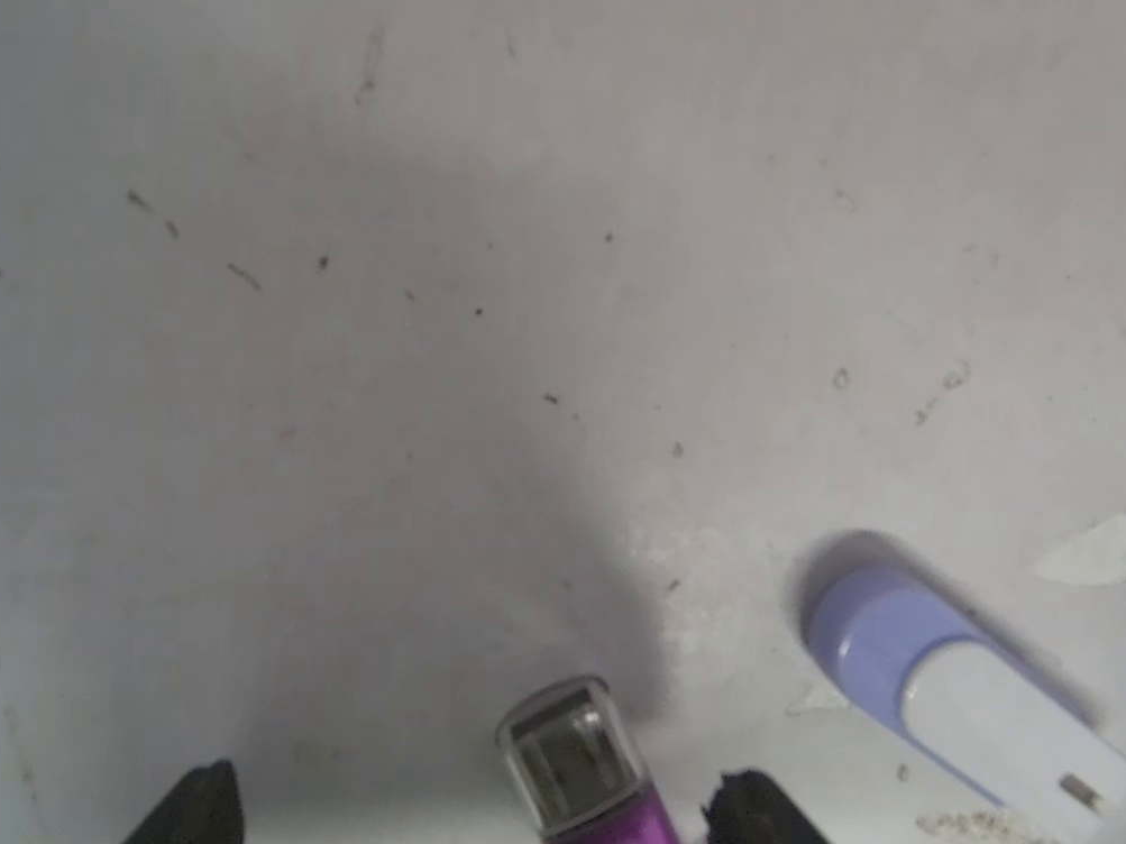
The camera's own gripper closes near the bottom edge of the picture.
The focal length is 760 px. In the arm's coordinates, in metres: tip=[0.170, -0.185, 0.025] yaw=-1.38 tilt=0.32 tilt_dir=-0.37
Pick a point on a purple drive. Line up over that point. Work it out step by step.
Purple drive: pixel (567, 748)
Going straight down, the gripper lands at: (475, 754)
Error right in the picture ≈ 0.011 m
Error up in the picture ≈ 0.003 m
Picture right, in the arm's axes = (cos(yaw), sin(yaw)) = (cos(-1.38), sin(-1.38)) = (0.190, -0.982)
Picture up, in the arm's axes = (-sin(yaw), cos(yaw)) = (0.982, 0.190)
Move = error right × picture right + error up × picture up = 0.011 × (0.190, -0.982) + 0.003 × (0.982, 0.190) = (0.005, -0.010) m
Target = tip + move = (0.170, -0.185) + (0.005, -0.010) = (0.175, -0.195) m
Distance to move = √(0.005² + (-0.010)²) = 0.011 m
Lined up already (within 0.02 m)? 0.011 < 0.02, so yes
